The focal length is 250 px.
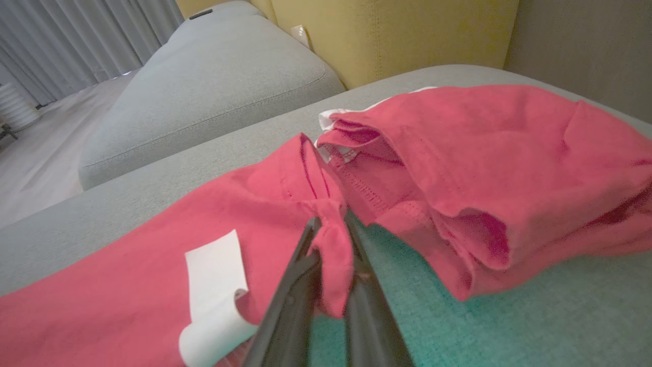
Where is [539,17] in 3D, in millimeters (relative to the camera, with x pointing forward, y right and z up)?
(410, 369, 323)

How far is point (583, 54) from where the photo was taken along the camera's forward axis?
0.37m

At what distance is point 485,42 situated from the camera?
17.37 inches

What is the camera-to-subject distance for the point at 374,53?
0.43m

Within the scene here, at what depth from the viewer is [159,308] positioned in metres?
0.11

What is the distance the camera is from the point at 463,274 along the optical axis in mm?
103

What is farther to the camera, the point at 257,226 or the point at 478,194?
the point at 257,226

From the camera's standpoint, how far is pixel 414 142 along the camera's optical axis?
119 mm

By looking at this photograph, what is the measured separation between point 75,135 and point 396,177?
239.3cm

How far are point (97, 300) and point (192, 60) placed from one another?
71.2cm

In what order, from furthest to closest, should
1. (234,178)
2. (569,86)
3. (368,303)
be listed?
(569,86) > (234,178) > (368,303)

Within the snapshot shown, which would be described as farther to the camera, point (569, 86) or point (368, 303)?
point (569, 86)

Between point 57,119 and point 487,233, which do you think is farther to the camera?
point 57,119

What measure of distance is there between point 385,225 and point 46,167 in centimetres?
210.8

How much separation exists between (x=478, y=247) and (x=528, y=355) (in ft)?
0.17

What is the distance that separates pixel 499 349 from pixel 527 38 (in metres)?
0.58

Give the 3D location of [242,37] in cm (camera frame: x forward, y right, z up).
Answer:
(73.8, -25.2, 49.6)

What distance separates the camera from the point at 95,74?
9.162 ft

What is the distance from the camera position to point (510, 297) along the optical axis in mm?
114

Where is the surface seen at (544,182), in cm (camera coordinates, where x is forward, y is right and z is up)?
(11.3, 10.1, 1.0)

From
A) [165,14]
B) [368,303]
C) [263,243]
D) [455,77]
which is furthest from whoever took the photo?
[165,14]

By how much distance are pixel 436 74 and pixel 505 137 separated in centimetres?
23.8

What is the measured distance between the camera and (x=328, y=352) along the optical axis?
11.1 cm
